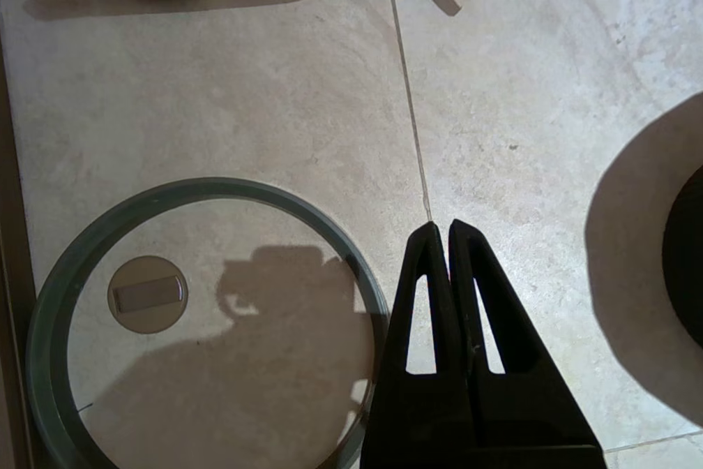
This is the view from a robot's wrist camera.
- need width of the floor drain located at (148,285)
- Around 5.7cm across.
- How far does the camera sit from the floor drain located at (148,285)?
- Estimated at 33.8cm.
